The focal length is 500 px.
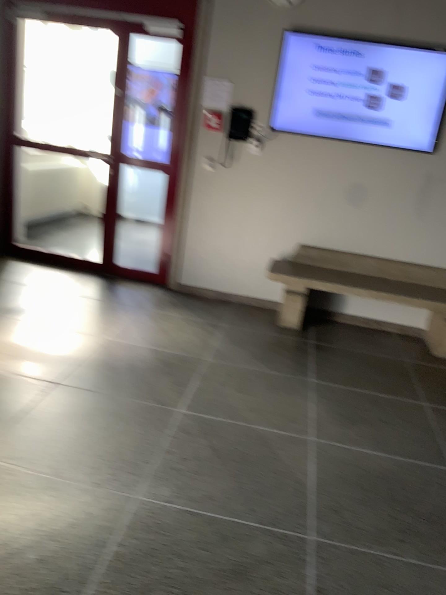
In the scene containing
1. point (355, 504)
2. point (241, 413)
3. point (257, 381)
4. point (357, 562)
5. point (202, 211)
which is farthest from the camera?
point (202, 211)

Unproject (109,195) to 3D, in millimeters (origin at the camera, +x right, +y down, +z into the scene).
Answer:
(-1059, -926, 4605)

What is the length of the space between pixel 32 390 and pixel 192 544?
49.2 inches

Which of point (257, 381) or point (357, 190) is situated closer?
point (257, 381)

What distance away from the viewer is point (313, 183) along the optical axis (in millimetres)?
4117

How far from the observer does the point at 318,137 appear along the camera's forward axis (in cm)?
398

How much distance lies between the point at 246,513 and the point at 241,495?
0.34ft

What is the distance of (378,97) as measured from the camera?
3799 millimetres

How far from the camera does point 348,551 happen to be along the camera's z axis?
72.8 inches

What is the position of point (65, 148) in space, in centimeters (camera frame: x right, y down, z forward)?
(-144, -133, 453)

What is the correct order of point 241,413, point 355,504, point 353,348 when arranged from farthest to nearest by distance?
point 353,348, point 241,413, point 355,504

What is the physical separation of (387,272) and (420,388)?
1.14 meters

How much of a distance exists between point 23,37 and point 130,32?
39.1 inches

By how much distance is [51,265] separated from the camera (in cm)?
463

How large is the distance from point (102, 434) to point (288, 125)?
2.80 metres

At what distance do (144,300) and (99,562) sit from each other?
8.68ft

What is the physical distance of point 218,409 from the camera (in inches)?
105

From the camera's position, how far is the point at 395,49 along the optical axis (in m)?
3.71

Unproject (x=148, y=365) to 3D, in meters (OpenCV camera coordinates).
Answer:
(-0.46, 0.42, 3.04)

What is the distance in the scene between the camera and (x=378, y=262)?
416cm

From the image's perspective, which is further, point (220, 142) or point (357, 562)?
point (220, 142)

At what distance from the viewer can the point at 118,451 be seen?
2217 mm

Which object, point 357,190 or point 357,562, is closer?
point 357,562
